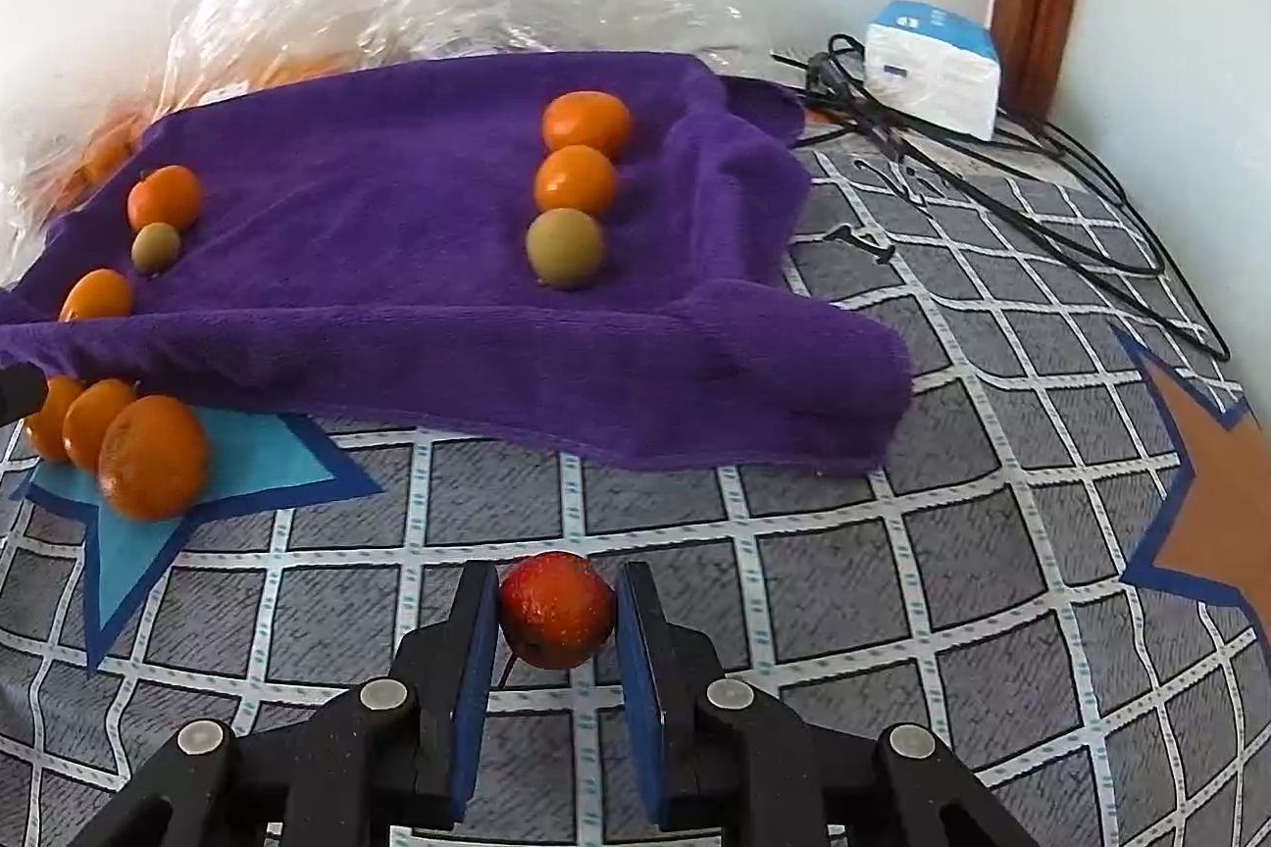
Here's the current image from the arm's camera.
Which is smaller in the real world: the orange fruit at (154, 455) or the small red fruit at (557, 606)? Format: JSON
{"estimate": "small red fruit"}
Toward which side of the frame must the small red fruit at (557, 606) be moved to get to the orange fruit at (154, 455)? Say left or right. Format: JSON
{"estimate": "left"}
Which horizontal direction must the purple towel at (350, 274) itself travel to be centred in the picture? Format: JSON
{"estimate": "right"}
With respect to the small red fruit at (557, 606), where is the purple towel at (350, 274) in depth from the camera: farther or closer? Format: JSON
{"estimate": "farther"}
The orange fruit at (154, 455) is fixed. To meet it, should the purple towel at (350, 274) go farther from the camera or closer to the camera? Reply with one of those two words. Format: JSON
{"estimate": "closer"}
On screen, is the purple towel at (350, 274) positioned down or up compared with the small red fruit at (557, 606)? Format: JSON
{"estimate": "up"}
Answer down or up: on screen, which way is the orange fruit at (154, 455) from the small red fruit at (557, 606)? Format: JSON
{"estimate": "up"}
